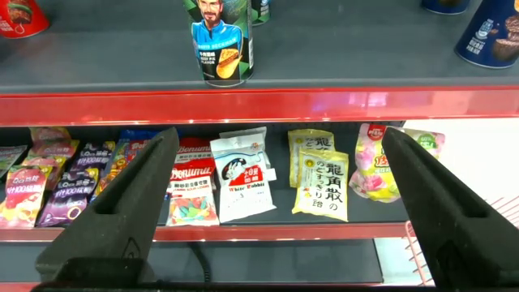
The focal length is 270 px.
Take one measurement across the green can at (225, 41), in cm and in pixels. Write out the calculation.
Physical size ≈ 6.1 cm
Endpoints: (194, 43), (252, 41)
Size in the image = √((252 − 194)² + (43 − 41)²) = 58 px
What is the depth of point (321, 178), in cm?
69.3
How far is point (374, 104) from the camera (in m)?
0.319
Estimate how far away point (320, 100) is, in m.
0.314
